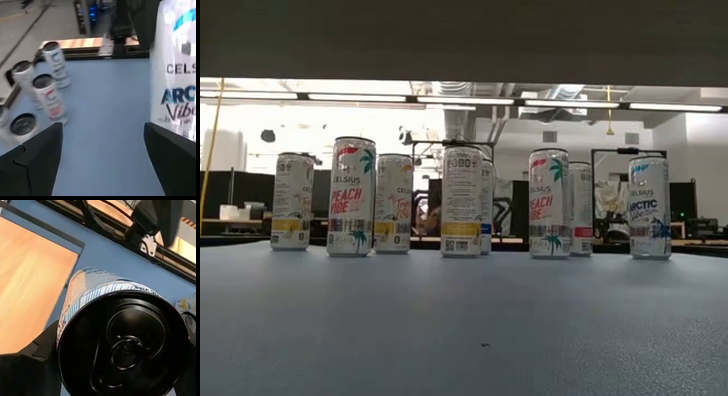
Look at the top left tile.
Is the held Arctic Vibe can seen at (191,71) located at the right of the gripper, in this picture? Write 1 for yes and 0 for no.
1
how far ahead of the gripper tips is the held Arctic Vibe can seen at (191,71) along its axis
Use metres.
0.072 metres.
